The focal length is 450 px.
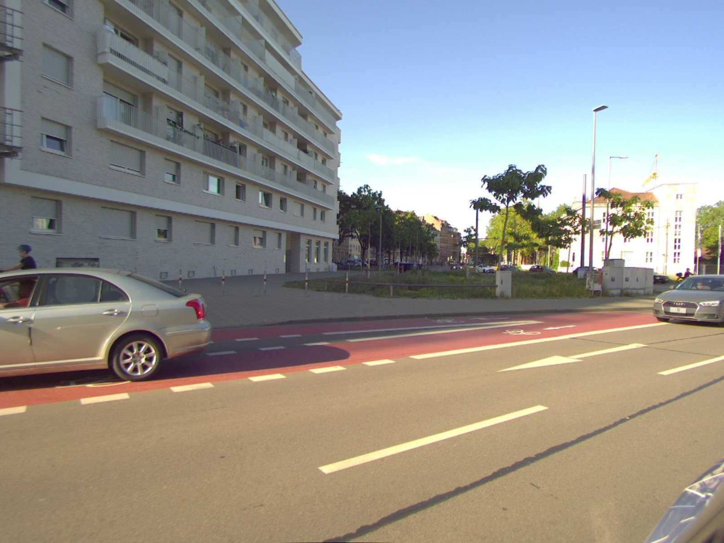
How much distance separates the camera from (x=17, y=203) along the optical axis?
53.9ft

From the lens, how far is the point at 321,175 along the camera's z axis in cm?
4611

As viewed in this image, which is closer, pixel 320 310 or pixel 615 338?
pixel 615 338

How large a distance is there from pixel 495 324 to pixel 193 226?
68.2 ft

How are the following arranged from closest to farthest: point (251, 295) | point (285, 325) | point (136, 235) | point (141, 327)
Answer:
point (141, 327) → point (285, 325) → point (251, 295) → point (136, 235)

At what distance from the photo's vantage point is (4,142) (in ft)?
48.4

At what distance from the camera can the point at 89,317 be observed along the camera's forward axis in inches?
219

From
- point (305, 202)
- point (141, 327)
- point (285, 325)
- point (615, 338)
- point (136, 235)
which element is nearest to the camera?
point (141, 327)

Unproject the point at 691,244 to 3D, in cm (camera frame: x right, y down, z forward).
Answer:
(5708, -463, 8114)

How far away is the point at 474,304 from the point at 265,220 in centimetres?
2275

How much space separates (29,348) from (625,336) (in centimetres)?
1120

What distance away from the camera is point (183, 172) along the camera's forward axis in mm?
25206

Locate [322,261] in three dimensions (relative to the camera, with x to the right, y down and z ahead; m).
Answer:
(-4.44, -1.04, 50.21)

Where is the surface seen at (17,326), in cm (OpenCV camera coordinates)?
(-415, 64, 521)

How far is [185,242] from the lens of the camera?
86.4ft

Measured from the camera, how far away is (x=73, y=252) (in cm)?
1889

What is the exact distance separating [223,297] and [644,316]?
1390 centimetres

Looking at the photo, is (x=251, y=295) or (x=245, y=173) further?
(x=245, y=173)

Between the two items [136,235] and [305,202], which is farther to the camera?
[305,202]

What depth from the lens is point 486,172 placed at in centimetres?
2100

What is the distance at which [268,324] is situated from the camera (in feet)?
38.0

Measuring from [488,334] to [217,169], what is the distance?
2321 centimetres

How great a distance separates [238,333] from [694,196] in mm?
94076
